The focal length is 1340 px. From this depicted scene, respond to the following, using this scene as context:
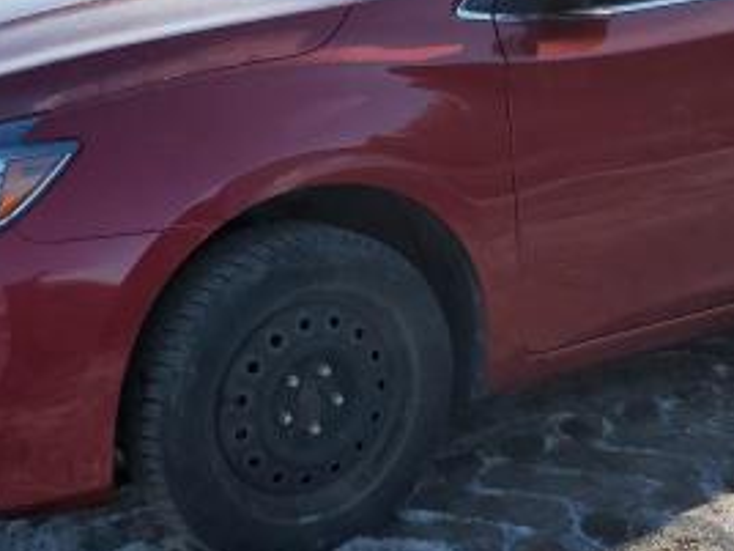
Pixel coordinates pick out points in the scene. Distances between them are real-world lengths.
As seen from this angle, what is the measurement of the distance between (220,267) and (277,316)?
16 cm

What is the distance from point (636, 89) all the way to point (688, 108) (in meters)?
0.16

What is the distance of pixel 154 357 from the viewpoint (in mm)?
2637

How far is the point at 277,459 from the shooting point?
2.81m

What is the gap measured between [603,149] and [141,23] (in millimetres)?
1058

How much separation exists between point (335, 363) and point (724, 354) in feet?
5.16

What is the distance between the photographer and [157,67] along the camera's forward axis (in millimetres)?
2644

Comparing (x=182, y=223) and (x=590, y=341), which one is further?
(x=590, y=341)

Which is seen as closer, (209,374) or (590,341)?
(209,374)

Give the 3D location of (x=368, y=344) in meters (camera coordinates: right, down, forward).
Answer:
(0.00, 0.14, 2.86)

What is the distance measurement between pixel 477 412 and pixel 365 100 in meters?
1.21

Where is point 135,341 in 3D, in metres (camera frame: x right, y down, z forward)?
(-0.44, 0.12, 2.62)

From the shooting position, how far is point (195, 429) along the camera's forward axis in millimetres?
2672

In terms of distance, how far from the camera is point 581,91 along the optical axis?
2.97 m

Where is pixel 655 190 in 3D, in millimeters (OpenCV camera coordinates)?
(676, -199, 3090)

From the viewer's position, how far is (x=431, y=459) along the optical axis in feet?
10.1

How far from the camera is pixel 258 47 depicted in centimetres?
272

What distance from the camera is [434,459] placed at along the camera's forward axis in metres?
3.26

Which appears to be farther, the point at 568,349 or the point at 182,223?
the point at 568,349

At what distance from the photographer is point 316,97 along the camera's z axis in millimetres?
2693

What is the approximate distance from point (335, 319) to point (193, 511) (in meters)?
0.47
